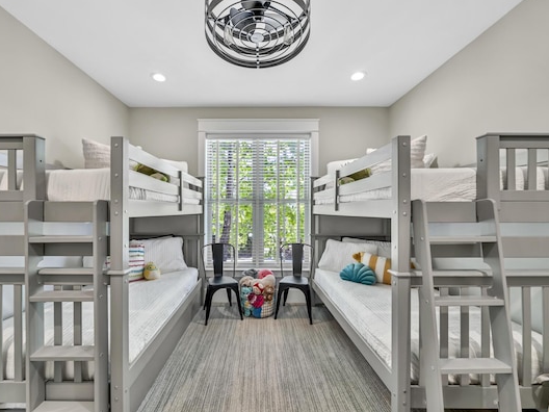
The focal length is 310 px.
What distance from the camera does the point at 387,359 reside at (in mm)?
1641

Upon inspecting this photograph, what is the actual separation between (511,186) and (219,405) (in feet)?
6.68

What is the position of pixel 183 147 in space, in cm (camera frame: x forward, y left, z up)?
(390, 118, 75)

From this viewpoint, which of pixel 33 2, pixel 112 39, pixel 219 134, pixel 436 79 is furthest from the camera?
pixel 219 134

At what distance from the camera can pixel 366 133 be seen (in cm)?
403

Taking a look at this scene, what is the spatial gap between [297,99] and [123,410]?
3.33 metres

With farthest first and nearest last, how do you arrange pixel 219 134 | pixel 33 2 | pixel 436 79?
pixel 219 134
pixel 436 79
pixel 33 2

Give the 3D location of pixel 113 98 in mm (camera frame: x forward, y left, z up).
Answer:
(3447, 1854, 1238)

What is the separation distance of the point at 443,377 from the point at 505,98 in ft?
6.26

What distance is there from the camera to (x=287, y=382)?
7.23ft

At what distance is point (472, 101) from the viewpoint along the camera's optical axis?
2.60 m

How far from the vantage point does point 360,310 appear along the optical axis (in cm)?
221

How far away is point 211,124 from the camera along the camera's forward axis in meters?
3.88

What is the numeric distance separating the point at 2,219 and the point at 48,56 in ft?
5.33

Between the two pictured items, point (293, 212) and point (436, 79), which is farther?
point (293, 212)

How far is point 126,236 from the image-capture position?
59.5 inches

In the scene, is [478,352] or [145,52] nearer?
[478,352]

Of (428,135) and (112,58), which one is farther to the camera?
(428,135)

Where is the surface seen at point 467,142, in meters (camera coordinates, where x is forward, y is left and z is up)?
(2.68, -1.59, 0.53)

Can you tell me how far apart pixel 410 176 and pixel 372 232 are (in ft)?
8.26

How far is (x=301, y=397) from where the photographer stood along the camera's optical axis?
2033mm

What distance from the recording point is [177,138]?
3.89 metres

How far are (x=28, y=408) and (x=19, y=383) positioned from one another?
0.61 feet
